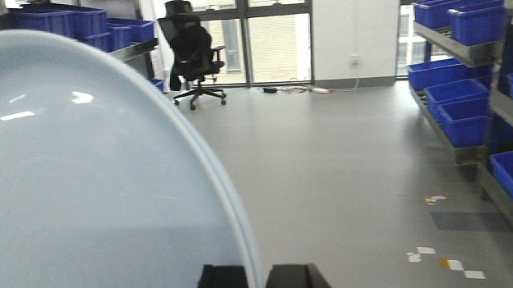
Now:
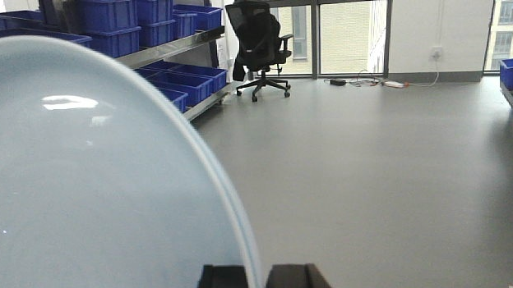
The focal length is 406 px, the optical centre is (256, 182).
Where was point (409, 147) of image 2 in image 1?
[335, 143]
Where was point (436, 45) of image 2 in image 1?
[354, 54]
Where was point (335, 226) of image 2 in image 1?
[275, 214]
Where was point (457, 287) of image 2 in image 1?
[378, 252]
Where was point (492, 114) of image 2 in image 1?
[405, 113]
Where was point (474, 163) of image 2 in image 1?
[390, 154]
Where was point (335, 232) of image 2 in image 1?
[275, 218]
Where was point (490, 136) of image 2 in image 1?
[402, 131]
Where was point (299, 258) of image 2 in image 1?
hidden
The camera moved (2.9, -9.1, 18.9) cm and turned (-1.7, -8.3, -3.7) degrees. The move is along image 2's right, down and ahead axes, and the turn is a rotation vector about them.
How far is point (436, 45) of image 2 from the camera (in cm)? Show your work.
In image 1: (354, 54)
Lens distortion: small
With the camera's turn undone = (354, 54) rotated by (1.7, 8.3, 3.7) degrees = (429, 43)
Shift in x = 429 − 436 = -7 px, too small to triangulate
Estimated depth ≈ 422.0 cm
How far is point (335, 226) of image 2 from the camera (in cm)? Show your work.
In image 1: (275, 214)
Lens distortion: small
With the camera's turn undone = (275, 214) rotated by (1.7, 8.3, 3.7) degrees = (333, 205)
Shift in y = 205 − 226 = -21 px
Pixels from centre = 205 − 182 = 23 px
Depth = (focal length × move down − pixels from centre × move ahead) / shift = (406 × (-9.1) − 23 × 18.9) / (-21) = (-3694.6 − 434.7) / (-21) = -4129.3 / (-21) = 196.6 cm
